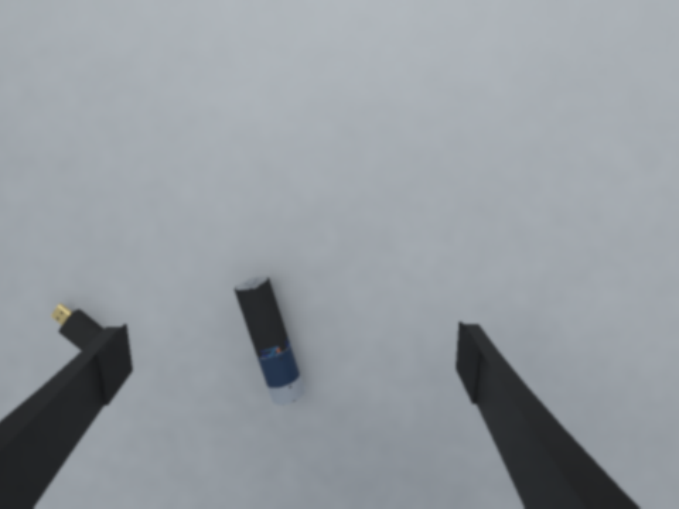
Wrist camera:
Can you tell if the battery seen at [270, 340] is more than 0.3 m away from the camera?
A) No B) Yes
A
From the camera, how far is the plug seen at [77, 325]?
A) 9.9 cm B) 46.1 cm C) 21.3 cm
C
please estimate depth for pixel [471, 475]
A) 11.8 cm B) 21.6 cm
B
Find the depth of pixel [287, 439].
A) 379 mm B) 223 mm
B
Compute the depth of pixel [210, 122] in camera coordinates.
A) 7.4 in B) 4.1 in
A
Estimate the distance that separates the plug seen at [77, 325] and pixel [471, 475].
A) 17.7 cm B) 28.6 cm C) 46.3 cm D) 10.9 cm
A
